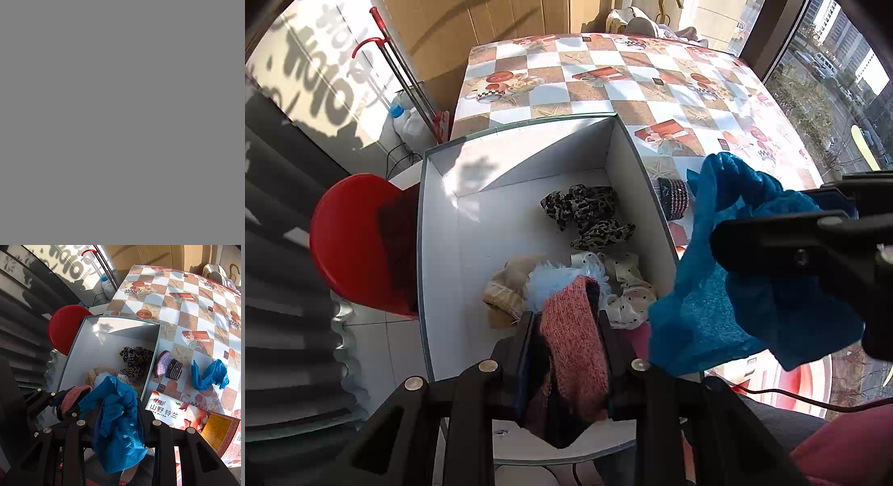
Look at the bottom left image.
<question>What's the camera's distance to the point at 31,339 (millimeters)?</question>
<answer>I'd say 805 mm.</answer>
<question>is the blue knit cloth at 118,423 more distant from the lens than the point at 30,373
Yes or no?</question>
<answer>no</answer>
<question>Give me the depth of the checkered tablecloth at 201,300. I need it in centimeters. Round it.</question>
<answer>30 cm.</answer>
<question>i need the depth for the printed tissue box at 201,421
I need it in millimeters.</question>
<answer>That's 179 mm.</answer>
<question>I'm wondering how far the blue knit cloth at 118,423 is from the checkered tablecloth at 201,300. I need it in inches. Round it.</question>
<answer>Roughly 19 in.</answer>
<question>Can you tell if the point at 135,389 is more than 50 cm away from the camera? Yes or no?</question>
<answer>no</answer>
